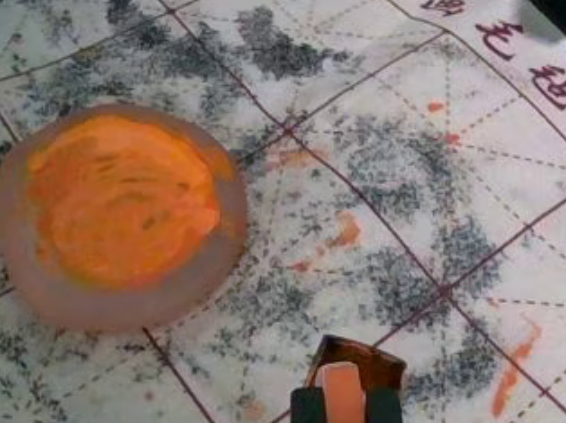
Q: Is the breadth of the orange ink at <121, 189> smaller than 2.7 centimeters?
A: No
